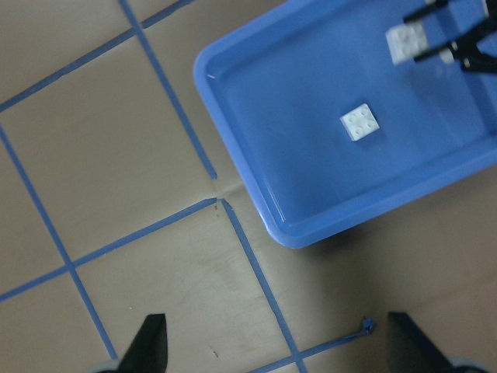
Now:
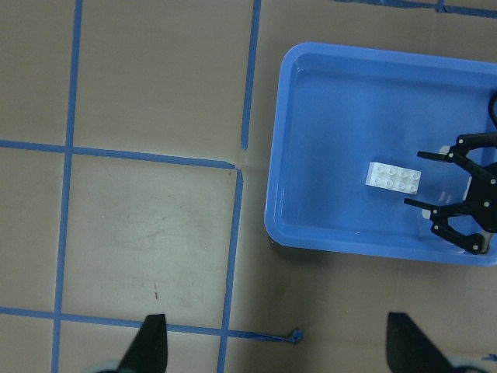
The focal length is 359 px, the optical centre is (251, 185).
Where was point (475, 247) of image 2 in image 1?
moved
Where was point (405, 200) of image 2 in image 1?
moved
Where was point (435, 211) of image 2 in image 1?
moved
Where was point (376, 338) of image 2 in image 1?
hidden
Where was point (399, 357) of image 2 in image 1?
on the gripper
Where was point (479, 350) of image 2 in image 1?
out of view
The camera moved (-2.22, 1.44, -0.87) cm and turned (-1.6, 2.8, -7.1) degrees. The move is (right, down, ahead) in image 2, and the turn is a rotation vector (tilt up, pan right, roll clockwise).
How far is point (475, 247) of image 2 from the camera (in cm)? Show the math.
Match in image 1: it moved, so can't triangulate
Estimated depth ≈ 39.0 cm
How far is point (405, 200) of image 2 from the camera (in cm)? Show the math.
Match in image 1: it moved, so can't triangulate
Estimated depth ≈ 48.5 cm
